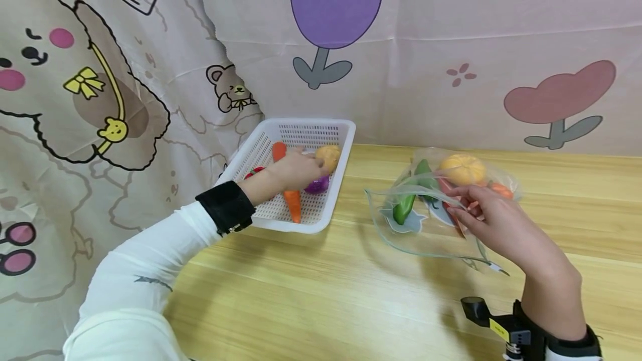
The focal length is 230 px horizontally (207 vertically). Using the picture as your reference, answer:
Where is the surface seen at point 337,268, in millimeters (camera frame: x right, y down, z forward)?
(37, 186, 441)

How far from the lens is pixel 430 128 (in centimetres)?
55.3

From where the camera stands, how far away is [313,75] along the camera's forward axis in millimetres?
485

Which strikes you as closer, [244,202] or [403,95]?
[244,202]

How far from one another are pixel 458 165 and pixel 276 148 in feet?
1.481

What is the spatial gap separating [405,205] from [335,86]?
319 millimetres

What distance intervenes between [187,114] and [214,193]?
29.8 cm

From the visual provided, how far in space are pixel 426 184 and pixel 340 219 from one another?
0.208 metres

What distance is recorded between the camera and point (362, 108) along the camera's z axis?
540 millimetres

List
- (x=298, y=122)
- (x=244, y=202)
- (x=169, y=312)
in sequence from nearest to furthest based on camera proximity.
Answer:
(x=244, y=202)
(x=169, y=312)
(x=298, y=122)

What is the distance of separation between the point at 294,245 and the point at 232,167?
0.245m

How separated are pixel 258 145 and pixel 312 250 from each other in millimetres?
332

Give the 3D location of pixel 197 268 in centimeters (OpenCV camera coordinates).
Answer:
(-24.9, 20.0, 47.3)

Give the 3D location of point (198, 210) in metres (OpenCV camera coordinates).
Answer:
(-0.152, 0.041, 0.292)

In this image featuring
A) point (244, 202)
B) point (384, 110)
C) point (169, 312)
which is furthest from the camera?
point (384, 110)

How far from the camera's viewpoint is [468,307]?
0.290 meters

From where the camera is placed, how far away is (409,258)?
43.3 cm

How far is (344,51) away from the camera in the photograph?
42.5 cm

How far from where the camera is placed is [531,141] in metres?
0.523

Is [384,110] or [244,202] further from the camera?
[384,110]

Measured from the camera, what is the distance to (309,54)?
0.442 m

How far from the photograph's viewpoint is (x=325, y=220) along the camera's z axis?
1.327ft

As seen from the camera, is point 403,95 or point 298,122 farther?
point 298,122
